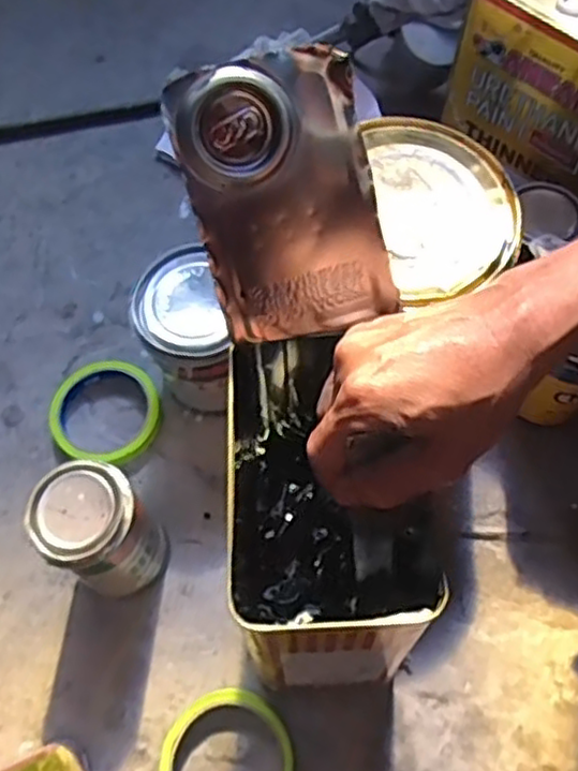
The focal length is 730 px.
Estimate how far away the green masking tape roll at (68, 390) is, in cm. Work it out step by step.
Endpoints: (48, 412), (162, 412)
Real size ≈ 10.3 cm
Apparent size = 162 - 48 = 114 px
Depth = focal length * real size / apparent size = 730 * 10.3 / 114 = 66.0 cm
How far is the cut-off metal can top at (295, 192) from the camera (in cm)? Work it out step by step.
Endpoints: (250, 55), (307, 336)
Real size ≈ 15.5 cm
Apparent size = sqrt((307 - 250)^2 + (336 - 55)^2) = 287 px
Depth = focal length * real size / apparent size = 730 * 15.5 / 287 = 39.4 cm
